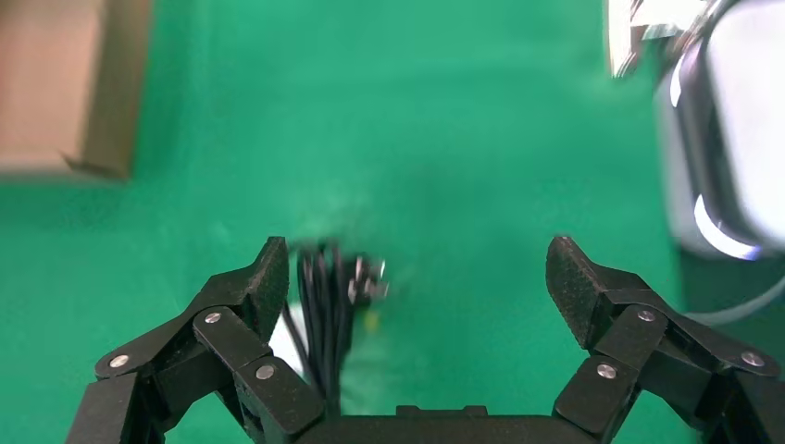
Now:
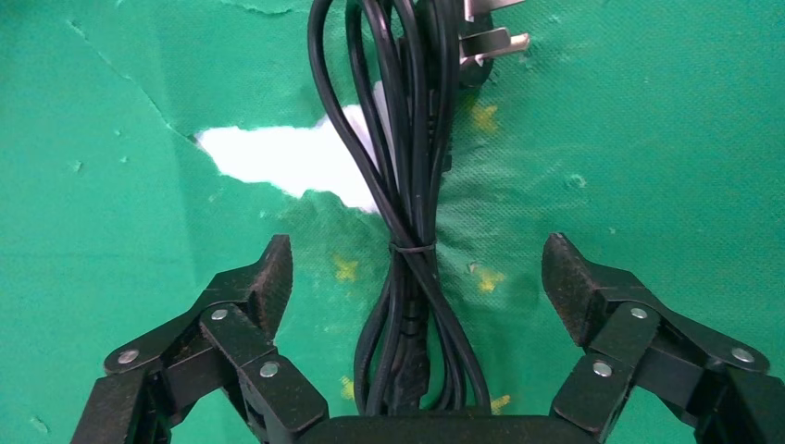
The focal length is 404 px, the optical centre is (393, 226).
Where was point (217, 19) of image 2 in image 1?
[227, 253]
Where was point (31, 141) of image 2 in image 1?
[77, 310]
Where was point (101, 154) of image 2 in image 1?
[127, 325]
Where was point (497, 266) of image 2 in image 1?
hidden
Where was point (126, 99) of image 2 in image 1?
[156, 291]
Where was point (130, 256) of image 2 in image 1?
hidden
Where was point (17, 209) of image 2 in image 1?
[47, 357]
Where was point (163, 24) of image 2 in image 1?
[192, 250]
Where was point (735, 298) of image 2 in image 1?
out of view
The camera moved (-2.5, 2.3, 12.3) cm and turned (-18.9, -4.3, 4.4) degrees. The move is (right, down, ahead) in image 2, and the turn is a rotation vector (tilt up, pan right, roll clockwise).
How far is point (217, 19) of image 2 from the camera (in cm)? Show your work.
In image 1: (227, 253)
Lens distortion: small
Corrected for the turn = (227, 253) rotated by (18.9, 4.3, -4.4) degrees = (255, 130)
Disparity in y = 130 − 19 = 111 px
Pixels from centre = 130 − 226 = -96 px
Depth = (focal length × move down − pixels from centre × move ahead) ÷ disparity = (404 × 2.3 − (-96) × 12.3) ÷ 111 = (929.2 − (-1180.8)) ÷ 111 = 2110 ÷ 111 = 19.0 cm
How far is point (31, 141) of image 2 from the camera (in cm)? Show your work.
In image 1: (77, 310)
Lens distortion: small
Corrected for the turn = (77, 310) rotated by (18.9, 4.3, -4.4) degrees = (131, 196)
Disparity in x = 131 − 31 = 100 px
Pixels from centre = 131 − 393 = -262 px
Depth = (focal length × move right − pixels from centre × move ahead) ÷ disparity = (404 × (-2.5) − (-262) × 12.3) ÷ 100 = (-1010 − (-3222.6)) ÷ 100 = 2212.6 ÷ 100 = 22.1 cm
